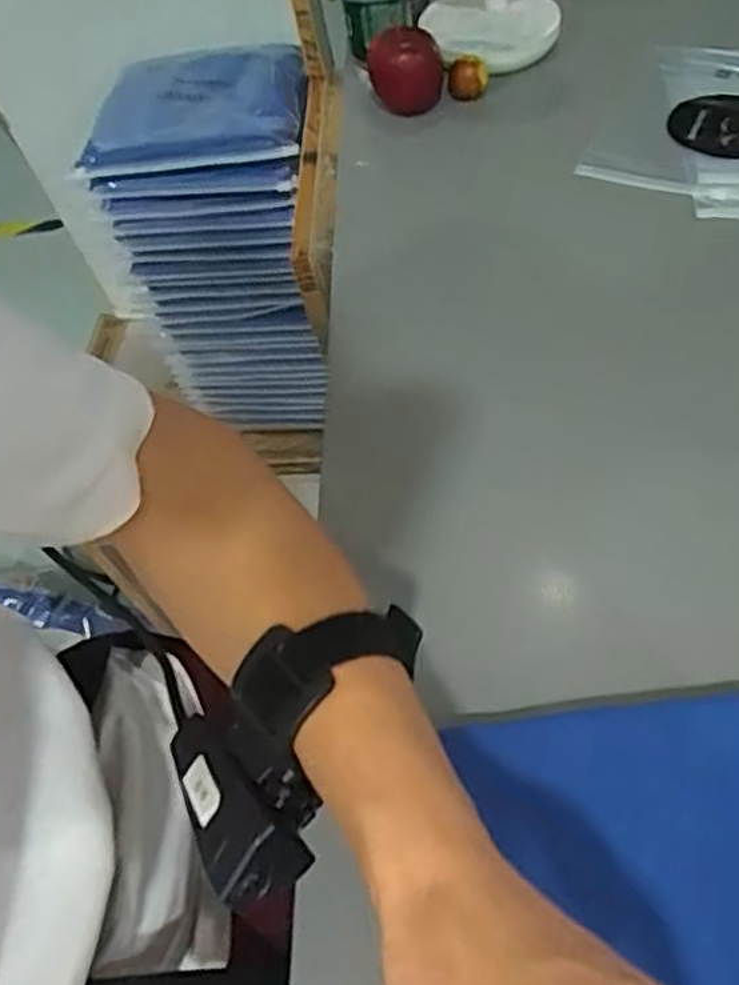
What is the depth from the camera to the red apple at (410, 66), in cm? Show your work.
Opposite edges: (405, 26), (405, 117)
Actual size parallel to the image plane ≈ 7.9 cm
Apparent size = 117 - 26 = 91 px
Focal length ≈ 780 px
Depth = focal length · actual size / apparent size = 780 · 7.9 / 91 = 67.7 cm
